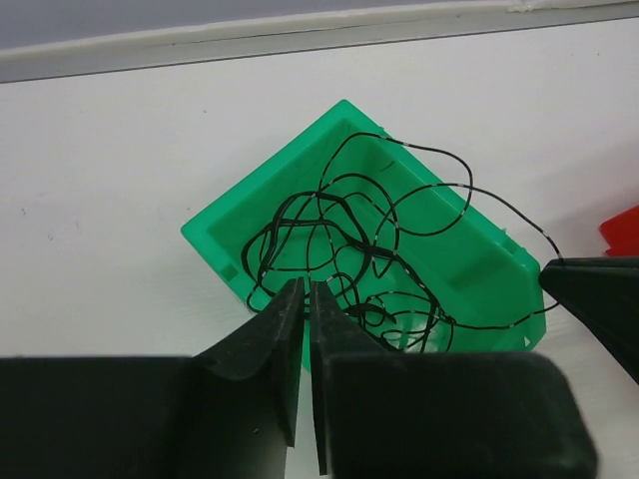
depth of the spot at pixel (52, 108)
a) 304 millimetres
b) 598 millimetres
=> a
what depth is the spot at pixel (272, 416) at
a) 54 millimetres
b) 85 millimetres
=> b
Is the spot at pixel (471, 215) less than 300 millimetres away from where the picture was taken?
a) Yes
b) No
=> a
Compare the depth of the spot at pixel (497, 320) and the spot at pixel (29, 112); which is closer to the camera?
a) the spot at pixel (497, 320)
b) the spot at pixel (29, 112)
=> a
